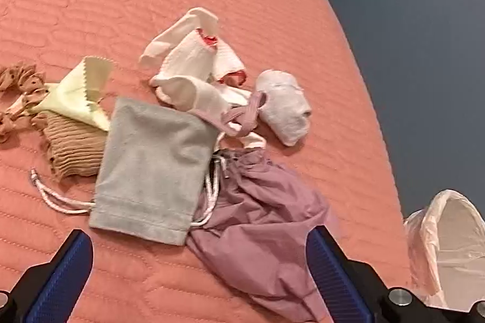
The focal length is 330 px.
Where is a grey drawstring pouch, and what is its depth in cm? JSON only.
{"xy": [158, 153], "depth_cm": 22.8}
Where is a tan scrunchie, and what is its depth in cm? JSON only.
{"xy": [77, 144], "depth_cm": 21.7}
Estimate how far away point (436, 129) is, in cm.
78.3
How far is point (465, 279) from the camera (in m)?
0.398
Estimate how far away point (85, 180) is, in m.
0.235
